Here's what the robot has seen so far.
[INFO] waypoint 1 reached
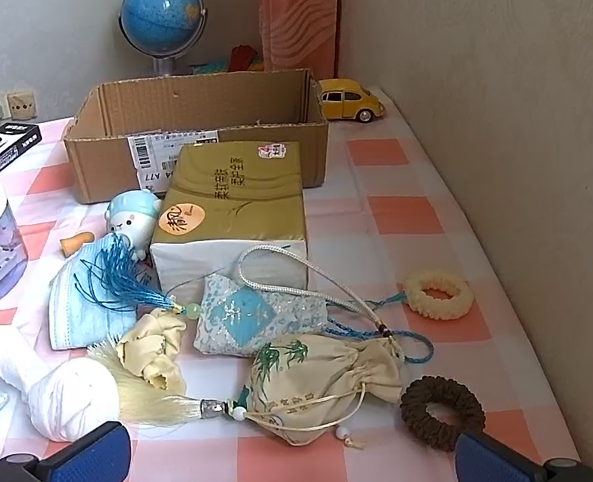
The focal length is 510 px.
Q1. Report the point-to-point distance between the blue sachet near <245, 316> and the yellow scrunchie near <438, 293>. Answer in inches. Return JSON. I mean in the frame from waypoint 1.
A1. {"answer_in": 5.5}

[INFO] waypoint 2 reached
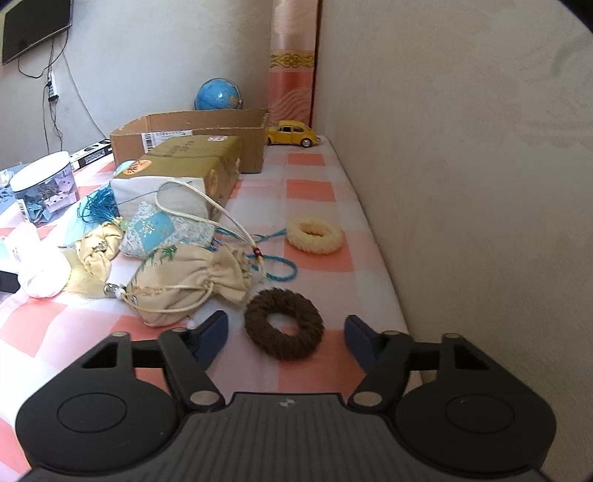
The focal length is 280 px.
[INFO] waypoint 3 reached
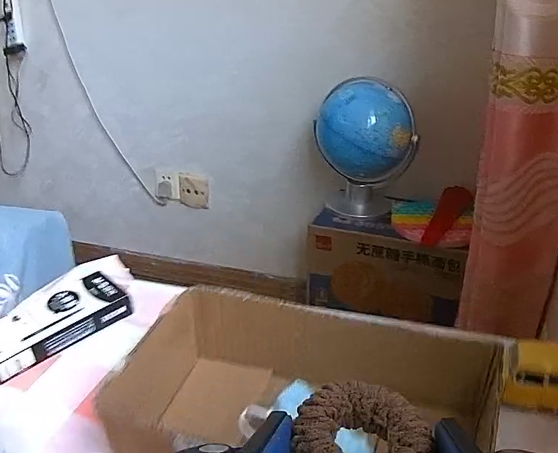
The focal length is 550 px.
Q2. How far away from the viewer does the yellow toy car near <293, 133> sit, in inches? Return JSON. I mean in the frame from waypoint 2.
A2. {"answer_in": 18.2}

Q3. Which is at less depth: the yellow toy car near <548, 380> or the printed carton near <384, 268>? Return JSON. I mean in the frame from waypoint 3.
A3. {"answer": "yellow toy car"}

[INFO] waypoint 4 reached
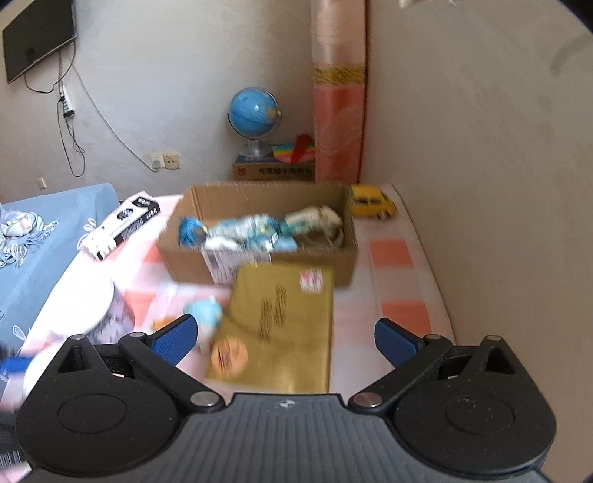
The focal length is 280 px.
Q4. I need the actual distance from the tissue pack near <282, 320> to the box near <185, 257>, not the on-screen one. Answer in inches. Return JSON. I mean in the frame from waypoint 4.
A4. {"answer_in": 5.6}

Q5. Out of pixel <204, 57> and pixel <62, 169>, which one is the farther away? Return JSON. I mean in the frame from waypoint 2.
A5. {"answer": "pixel <204, 57>"}

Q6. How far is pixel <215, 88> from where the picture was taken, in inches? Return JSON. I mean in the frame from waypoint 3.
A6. {"answer_in": 52.0}

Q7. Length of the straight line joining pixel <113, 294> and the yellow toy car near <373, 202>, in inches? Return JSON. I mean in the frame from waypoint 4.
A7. {"answer_in": 14.9}

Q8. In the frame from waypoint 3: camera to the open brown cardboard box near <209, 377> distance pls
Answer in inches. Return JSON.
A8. {"answer_in": 15.8}

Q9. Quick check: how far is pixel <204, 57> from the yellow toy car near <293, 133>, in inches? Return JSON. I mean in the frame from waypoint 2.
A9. {"answer_in": 39.0}

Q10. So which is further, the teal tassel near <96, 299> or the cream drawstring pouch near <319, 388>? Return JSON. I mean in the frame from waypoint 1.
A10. {"answer": "teal tassel"}

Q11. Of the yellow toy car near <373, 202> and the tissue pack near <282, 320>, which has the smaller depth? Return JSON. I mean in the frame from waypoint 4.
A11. {"answer": "tissue pack"}

